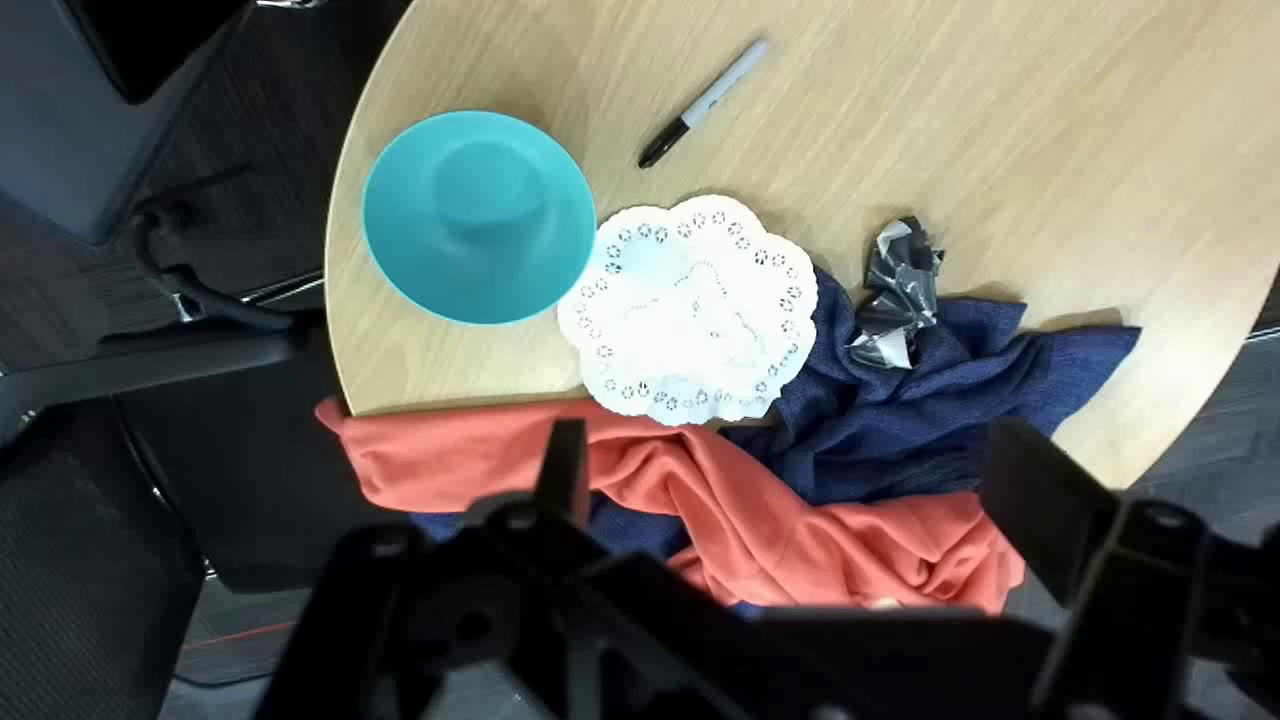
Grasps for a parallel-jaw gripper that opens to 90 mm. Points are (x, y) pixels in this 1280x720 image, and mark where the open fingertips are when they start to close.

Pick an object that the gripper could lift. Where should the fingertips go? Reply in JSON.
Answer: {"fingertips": [[356, 178], [457, 205]]}

